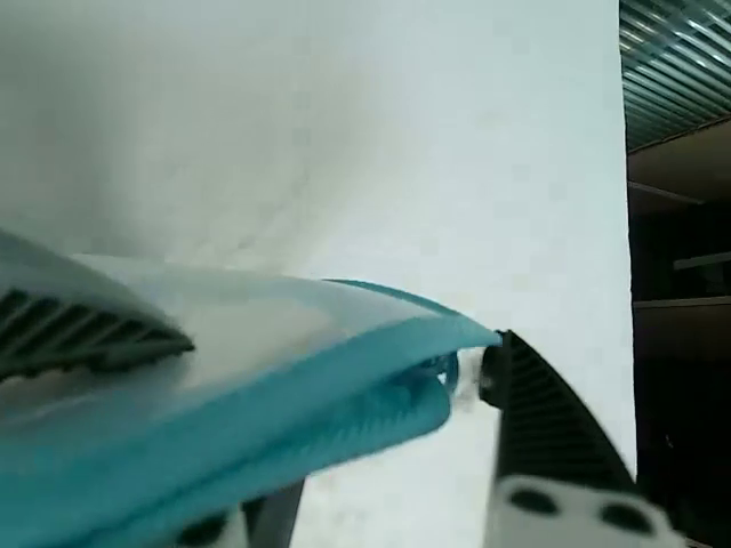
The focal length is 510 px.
Operator: Pixel (562, 167) and pixel (251, 226): which one is nearer to the camera?
Robot: Pixel (251, 226).
Operator: Figure out whether pixel (118, 184) or pixel (536, 66) is nearer the camera.
Robot: Pixel (118, 184).
Operator: Pixel (602, 344) is how far from the camera?
Robot: Approximately 44.3 centimetres.
